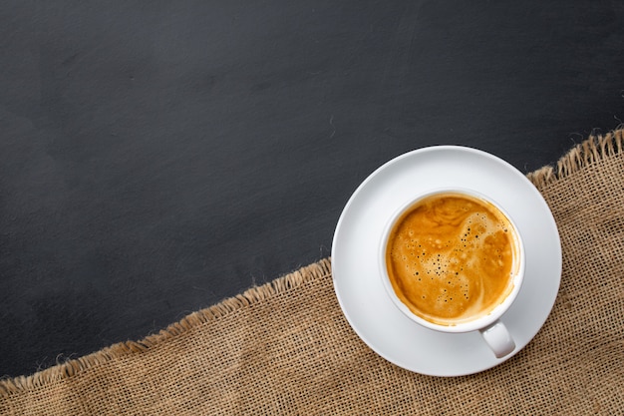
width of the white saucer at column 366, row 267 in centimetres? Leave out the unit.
15.2
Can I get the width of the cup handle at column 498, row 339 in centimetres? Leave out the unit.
1.5
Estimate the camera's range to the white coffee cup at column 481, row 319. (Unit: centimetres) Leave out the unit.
58.2
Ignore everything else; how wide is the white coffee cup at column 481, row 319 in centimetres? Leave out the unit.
8.6
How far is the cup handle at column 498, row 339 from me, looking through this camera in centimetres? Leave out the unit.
56.8
